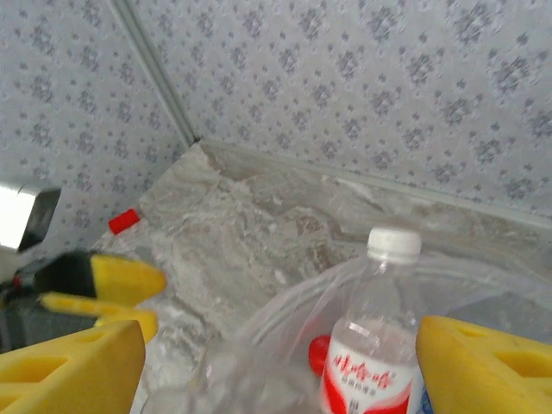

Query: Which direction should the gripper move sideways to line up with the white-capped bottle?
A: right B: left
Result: A
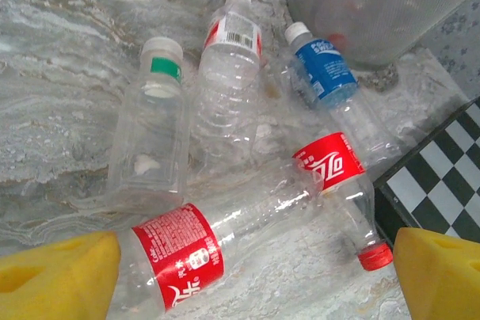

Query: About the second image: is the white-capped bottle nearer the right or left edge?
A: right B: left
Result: B
